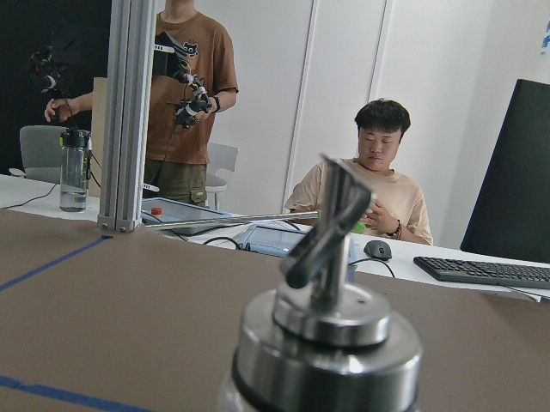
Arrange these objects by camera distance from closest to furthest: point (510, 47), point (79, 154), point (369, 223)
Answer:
point (79, 154) < point (369, 223) < point (510, 47)

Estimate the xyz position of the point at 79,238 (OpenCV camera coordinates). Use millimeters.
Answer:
(-311, 53, 630)

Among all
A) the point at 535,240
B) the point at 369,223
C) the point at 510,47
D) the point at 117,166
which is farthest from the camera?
the point at 510,47

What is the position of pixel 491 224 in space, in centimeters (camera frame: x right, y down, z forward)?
(39.6, 3.7, 73.1)

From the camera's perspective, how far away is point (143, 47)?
61.7 cm

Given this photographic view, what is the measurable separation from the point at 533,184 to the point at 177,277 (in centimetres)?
63.2

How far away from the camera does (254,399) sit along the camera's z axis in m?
0.19

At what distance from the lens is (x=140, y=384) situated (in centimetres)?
31.9

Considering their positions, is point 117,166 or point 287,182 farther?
point 287,182

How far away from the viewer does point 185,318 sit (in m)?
0.44

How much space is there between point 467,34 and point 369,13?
587 millimetres

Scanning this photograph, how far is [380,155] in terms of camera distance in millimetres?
1603

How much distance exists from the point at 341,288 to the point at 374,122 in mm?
1442

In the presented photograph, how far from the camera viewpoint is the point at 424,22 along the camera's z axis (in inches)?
91.72

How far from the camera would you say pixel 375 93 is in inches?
95.70

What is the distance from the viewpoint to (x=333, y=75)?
8.021 feet

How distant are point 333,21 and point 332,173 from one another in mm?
2452

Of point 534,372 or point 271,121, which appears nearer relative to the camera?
point 534,372

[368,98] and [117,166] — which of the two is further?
[368,98]

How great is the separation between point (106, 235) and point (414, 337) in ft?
1.86

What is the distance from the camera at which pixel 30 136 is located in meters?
2.30

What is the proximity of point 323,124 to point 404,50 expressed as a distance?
2.092 ft

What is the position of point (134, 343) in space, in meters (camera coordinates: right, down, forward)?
(-0.133, 0.131, 0.374)
